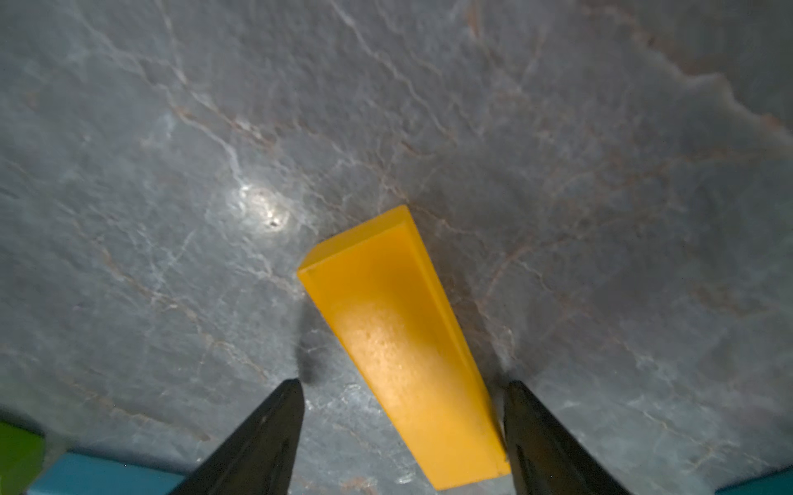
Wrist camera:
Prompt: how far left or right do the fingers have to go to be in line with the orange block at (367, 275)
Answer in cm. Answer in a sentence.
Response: The left-right offset of the orange block at (367, 275) with respect to the end effector is 0.8 centimeters left.

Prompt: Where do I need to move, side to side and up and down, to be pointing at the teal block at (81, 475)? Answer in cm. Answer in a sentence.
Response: Along its own axes, the gripper should go toward the teal block at (81, 475) by 13.6 centimeters left and 4.9 centimeters down.

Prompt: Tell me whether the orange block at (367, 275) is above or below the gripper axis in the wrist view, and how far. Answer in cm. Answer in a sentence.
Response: The up/down move of the end effector in its own frame that lines it up with the orange block at (367, 275) is 5.1 centimeters up.

